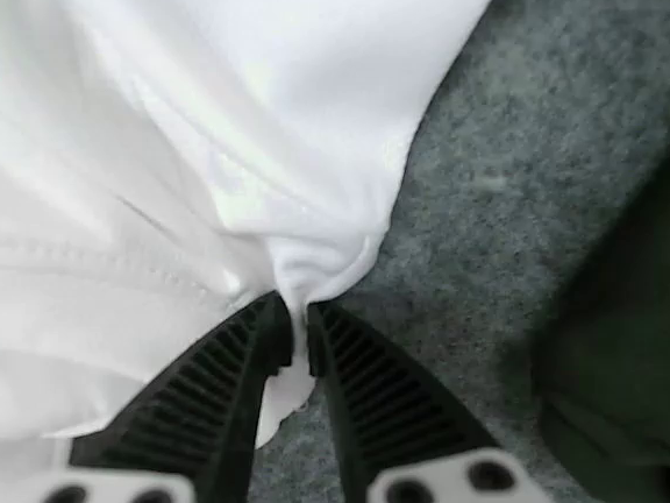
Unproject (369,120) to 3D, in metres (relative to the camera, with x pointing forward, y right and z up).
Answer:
(0.102, 0.007, 0.025)

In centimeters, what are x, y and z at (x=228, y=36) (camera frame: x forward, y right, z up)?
(9.6, -2.0, 3.9)

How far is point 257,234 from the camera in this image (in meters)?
0.111

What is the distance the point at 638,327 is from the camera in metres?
0.092

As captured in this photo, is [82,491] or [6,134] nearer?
[82,491]

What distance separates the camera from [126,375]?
128mm

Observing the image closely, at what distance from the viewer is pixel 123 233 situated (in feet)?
0.370

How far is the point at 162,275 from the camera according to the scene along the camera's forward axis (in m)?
0.118

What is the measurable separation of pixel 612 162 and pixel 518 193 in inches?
0.77

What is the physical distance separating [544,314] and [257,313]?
66mm

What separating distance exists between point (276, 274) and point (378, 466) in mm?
48

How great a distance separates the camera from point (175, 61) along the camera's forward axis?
97 millimetres

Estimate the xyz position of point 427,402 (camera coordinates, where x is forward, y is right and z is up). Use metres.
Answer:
(0.092, 0.016, -0.026)

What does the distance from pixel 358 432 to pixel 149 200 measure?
6.3 centimetres

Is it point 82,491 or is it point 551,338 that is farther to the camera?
point 551,338

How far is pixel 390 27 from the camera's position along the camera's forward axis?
9.3 cm

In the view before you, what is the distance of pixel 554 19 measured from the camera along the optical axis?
9.7cm

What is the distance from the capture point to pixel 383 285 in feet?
0.390

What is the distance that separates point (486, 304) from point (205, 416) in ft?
0.218

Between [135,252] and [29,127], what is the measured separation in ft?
0.104

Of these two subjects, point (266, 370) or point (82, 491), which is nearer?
point (82, 491)
